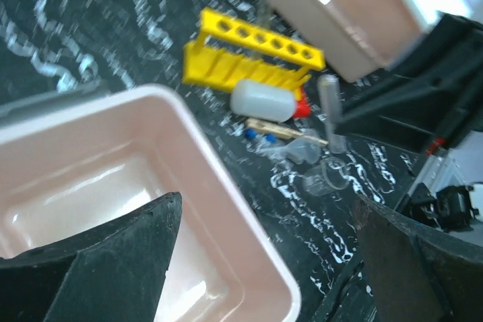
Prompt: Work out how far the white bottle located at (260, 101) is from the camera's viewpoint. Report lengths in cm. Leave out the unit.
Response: 49

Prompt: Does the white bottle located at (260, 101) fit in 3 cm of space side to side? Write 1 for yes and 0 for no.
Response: 0

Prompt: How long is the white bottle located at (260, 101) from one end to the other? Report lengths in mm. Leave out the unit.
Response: 117

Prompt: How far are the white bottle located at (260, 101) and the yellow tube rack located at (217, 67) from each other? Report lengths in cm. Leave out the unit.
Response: 10

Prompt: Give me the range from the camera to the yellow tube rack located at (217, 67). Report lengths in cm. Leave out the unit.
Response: 51

